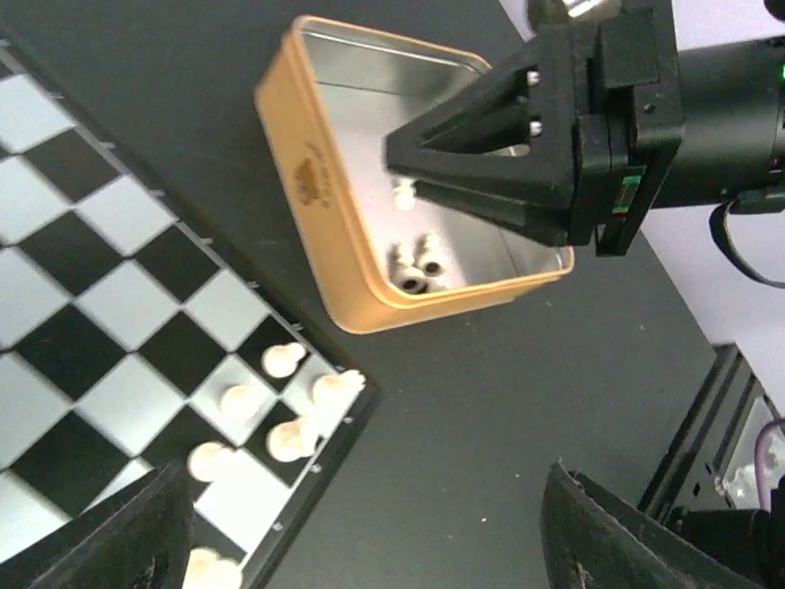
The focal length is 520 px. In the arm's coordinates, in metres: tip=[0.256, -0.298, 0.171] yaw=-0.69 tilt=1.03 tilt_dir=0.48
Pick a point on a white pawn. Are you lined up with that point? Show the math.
White pawn: at (279, 361)
Spot straight below the gripper: (173, 537)
Error right in the picture ~ 0.035 m
Error up in the picture ~ 0.080 m
Picture right, in the arm's axes = (cos(yaw), sin(yaw)) = (cos(-0.69), sin(-0.69)) = (0.771, -0.637)
Picture up, in the arm's axes = (-sin(yaw), cos(yaw)) = (0.637, 0.771)
Move = error right * picture right + error up * picture up = 0.035 * (0.771, -0.637) + 0.080 * (0.637, 0.771) = (0.078, 0.039) m
New position = tip + move = (0.256, -0.298) + (0.078, 0.039) = (0.334, -0.259) m
Length of the move = sqrt(0.078**2 + 0.039**2) = 0.087 m
Lined up (within 0.02 m)? 0.087 >= 0.02, so no
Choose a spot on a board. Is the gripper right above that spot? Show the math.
Board: at (102, 323)
Spot straight below the gripper: (173, 537)
Error right in the picture ~ -0.045 m
Error up in the picture ~ 0.082 m
Picture right, in the arm's axes = (cos(yaw), sin(yaw)) = (cos(-0.69), sin(-0.69)) = (0.771, -0.637)
Picture up, in the arm's axes = (-sin(yaw), cos(yaw)) = (0.637, 0.771)
Move = error right * picture right + error up * picture up = -0.045 * (0.771, -0.637) + 0.082 * (0.637, 0.771) = (0.018, 0.092) m
New position = tip + move = (0.256, -0.298) + (0.018, 0.092) = (0.274, -0.206) m
Length of the move = sqrt(0.018**2 + 0.092**2) = 0.094 m
Lined up (within 0.02 m)? 0.094 >= 0.02, so no
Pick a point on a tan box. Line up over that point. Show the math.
Tan box: at (341, 84)
Spot straight below the gripper: (173, 537)
Error right in the picture ~ 0.064 m
Error up in the picture ~ 0.302 m
Picture right, in the arm's axes = (cos(yaw), sin(yaw)) = (cos(-0.69), sin(-0.69)) = (0.771, -0.637)
Picture up, in the arm's axes = (-sin(yaw), cos(yaw)) = (0.637, 0.771)
Move = error right * picture right + error up * picture up = 0.064 * (0.771, -0.637) + 0.302 * (0.637, 0.771) = (0.242, 0.192) m
New position = tip + move = (0.256, -0.298) + (0.242, 0.192) = (0.498, -0.106) m
Length of the move = sqrt(0.242**2 + 0.192**2) = 0.309 m
Lined up to begin with (within 0.02 m)? 0.309 >= 0.02, so no
